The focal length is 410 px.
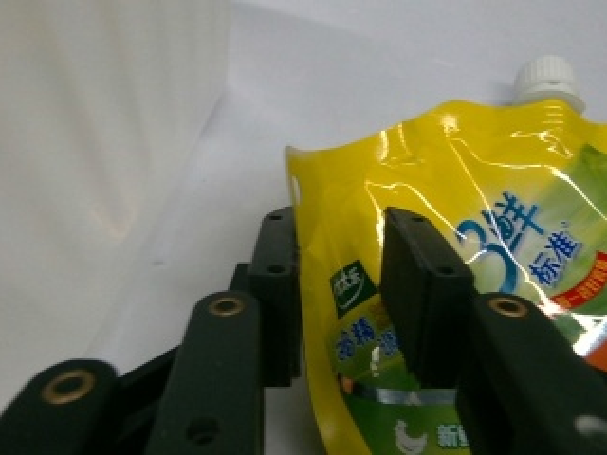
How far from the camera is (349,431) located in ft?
0.26

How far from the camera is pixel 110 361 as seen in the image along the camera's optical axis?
10.3 cm

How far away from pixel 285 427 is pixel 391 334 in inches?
1.33

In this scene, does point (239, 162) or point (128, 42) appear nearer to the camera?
point (128, 42)

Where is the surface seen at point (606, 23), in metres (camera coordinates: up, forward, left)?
(0.104, 0.207, -0.154)

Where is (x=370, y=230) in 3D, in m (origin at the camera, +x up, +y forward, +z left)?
(-0.001, 0.092, -0.015)

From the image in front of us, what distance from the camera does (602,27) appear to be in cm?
20.5

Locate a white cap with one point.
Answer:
[547, 80]

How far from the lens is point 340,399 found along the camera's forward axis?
80 mm

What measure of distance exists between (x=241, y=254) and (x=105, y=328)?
1.61 inches

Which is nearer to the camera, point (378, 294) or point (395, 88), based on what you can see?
point (378, 294)

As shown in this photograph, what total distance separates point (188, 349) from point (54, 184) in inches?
1.46

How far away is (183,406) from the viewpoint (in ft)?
0.16

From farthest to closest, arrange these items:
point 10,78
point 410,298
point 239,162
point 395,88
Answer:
point 395,88, point 239,162, point 410,298, point 10,78

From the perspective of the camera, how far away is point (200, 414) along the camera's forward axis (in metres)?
0.05

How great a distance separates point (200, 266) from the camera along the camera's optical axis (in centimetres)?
11.9

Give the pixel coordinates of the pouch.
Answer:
(513,218)

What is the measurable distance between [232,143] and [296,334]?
0.09 m

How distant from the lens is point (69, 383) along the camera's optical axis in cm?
5.3
